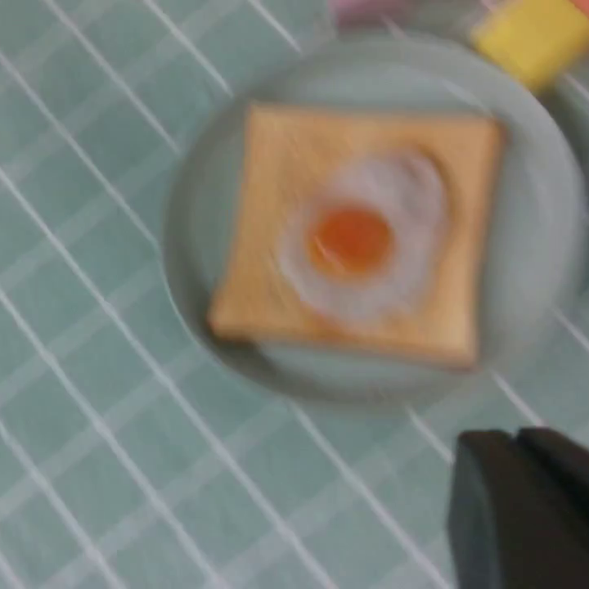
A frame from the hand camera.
[INFO] depth at the mint-green plate: 36.5 cm
[INFO] the fried egg at <364, 231> depth from viewpoint: 33.0 cm
[INFO] the fried egg at <364, 231> width: 7.9 cm
[INFO] the mint-green plate est. width: 19.8 cm
